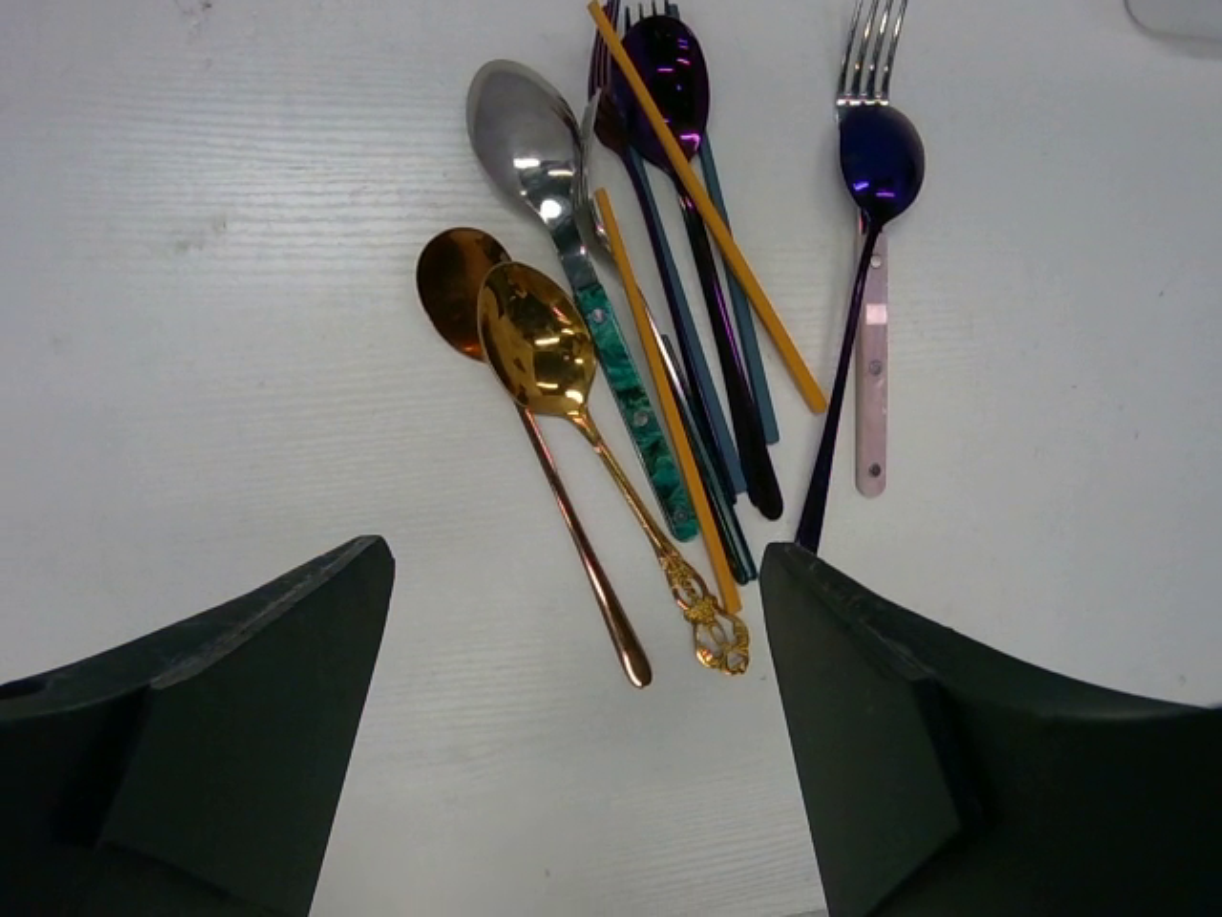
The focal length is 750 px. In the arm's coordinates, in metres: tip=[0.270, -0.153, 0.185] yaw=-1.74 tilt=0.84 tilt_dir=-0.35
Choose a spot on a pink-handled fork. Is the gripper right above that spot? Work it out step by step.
Pink-handled fork: pixel (873, 402)
Where the gripper would land: (515, 486)
Error right in the image ~ 0.158 m
Error up in the image ~ 0.037 m
Image right, in the arm's axes = (cos(yaw), sin(yaw)) = (cos(-1.74), sin(-1.74)) = (-0.168, -0.986)
Image up, in the arm's axes = (-sin(yaw), cos(yaw)) = (0.986, -0.168)
Move = error right * image right + error up * image up = 0.158 * (-0.168, -0.986) + 0.037 * (0.986, -0.168) = (0.010, -0.162) m
Target = tip + move = (0.270, -0.153) + (0.010, -0.162) = (0.280, -0.315) m
Length of the move = sqrt(0.010**2 + (-0.162)**2) = 0.162 m
Lined up (within 0.02 m)? 0.162 >= 0.02, so no
